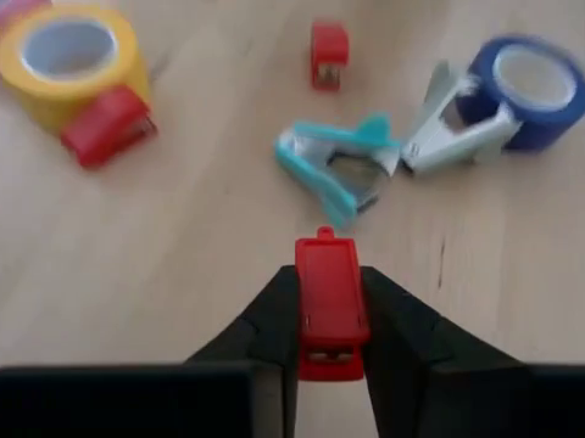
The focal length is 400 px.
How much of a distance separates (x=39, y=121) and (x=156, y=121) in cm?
5.2

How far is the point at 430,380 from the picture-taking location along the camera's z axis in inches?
2.36

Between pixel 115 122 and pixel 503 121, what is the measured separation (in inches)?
6.92

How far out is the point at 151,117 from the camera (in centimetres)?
19.4

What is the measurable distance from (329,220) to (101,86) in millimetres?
115

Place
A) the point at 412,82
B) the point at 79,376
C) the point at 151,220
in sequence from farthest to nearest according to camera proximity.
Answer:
the point at 412,82, the point at 151,220, the point at 79,376

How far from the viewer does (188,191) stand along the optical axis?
0.178 m

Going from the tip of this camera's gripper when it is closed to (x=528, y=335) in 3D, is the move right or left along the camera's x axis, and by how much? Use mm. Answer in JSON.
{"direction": "right", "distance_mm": 87}

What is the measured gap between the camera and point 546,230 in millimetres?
187

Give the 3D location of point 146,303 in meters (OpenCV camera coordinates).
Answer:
(-0.056, 0.033, 0.153)

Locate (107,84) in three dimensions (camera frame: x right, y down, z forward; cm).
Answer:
(-8.0, -5.9, 17.1)

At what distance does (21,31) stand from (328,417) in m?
0.212

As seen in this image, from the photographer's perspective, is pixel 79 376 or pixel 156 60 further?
pixel 156 60

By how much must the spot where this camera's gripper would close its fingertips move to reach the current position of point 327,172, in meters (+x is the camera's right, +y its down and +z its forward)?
(0.004, -0.038, 0.061)

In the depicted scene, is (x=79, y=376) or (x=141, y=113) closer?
(x=79, y=376)

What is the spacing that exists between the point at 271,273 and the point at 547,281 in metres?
0.123

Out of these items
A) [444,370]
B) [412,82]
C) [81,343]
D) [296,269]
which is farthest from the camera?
[412,82]

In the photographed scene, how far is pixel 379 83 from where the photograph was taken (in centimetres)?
22.2

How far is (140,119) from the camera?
175 millimetres

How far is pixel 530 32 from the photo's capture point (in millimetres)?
259

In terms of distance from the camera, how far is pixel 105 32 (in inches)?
7.41

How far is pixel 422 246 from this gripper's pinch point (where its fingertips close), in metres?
0.083

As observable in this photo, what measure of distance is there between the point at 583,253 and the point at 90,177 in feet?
0.751

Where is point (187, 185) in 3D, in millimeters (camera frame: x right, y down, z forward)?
(-48, -15, 179)

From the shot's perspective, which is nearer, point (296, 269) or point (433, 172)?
point (296, 269)

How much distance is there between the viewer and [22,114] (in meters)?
0.187

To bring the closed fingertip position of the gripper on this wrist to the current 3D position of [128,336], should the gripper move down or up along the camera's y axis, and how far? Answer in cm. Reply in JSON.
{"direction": "down", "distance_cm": 2.6}
